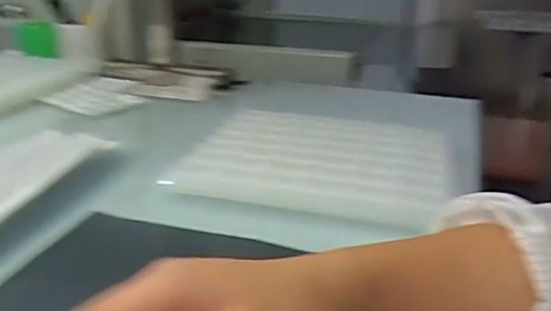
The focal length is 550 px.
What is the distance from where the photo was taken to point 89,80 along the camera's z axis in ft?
3.309

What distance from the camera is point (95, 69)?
3.501ft

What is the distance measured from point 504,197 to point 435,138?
0.890 feet

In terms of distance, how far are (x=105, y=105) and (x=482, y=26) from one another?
804 millimetres

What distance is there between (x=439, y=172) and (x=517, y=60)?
3.050ft

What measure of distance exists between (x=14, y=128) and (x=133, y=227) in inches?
14.22

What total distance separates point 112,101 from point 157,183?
373mm

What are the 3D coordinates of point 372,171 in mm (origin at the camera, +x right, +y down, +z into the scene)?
(96, 16, 538)

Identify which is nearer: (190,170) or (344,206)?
(344,206)

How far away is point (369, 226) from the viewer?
1.562 feet

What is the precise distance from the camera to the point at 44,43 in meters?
1.176

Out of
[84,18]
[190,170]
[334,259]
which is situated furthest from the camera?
[84,18]

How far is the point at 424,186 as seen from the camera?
1.657ft

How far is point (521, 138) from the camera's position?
1554 millimetres

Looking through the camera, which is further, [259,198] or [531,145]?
[531,145]

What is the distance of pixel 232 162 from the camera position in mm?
549

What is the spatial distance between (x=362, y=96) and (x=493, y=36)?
428 millimetres

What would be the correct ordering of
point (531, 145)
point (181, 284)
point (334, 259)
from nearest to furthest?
1. point (181, 284)
2. point (334, 259)
3. point (531, 145)

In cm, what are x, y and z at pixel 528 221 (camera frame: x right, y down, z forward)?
(16.0, 4.1, 34.6)

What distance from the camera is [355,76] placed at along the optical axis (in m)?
1.172

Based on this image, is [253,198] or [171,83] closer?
[253,198]

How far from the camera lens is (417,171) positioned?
0.540 m

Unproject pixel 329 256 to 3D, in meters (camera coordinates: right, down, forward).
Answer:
(0.029, 0.054, 0.293)
